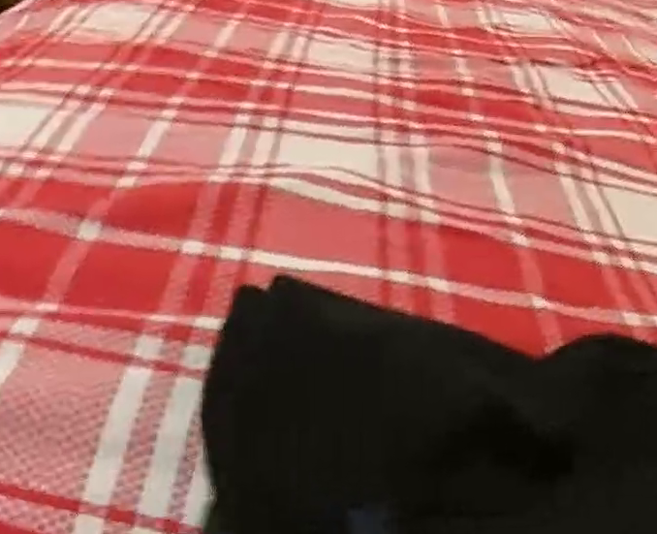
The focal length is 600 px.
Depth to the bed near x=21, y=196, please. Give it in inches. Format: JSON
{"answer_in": 8.4}
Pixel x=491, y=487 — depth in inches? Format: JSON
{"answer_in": 4.8}
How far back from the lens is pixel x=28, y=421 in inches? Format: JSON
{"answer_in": 5.2}
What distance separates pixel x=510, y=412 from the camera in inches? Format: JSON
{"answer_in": 5.2}
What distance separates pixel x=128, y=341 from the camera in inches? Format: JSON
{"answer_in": 6.3}
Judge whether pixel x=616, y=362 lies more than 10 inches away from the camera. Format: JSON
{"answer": false}
